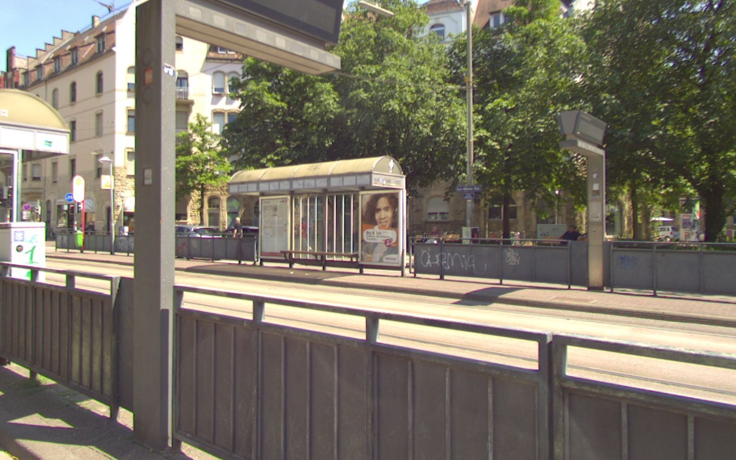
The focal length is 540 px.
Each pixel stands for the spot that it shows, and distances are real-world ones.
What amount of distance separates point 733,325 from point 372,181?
697 centimetres

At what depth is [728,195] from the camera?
68.9 feet

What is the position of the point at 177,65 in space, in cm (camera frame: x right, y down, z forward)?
(-112, -94, 304)

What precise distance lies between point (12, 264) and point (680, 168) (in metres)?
21.6

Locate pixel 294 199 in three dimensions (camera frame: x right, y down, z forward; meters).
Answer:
(-2.21, -0.89, 15.90)

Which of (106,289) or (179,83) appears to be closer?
(179,83)

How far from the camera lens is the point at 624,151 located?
688 inches

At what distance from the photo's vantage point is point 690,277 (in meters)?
10.2

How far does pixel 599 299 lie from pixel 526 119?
10.4 m

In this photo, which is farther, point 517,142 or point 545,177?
point 545,177

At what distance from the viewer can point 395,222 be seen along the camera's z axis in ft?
44.8

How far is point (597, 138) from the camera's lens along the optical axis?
10.5 metres

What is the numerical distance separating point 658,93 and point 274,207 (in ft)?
41.5

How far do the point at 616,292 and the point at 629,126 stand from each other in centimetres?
871

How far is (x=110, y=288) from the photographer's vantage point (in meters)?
12.1

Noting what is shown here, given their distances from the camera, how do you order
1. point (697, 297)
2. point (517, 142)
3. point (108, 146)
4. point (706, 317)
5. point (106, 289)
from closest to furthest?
point (706, 317), point (697, 297), point (106, 289), point (517, 142), point (108, 146)

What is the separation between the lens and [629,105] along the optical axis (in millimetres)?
18137

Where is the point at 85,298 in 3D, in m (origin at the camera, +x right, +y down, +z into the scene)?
(-5.62, 1.33, 10.29)

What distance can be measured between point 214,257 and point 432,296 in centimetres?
957

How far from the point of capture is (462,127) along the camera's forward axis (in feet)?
76.2

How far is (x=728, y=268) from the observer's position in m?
9.87

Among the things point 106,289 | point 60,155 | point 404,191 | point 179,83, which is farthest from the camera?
point 404,191

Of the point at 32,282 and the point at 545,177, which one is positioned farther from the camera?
the point at 545,177
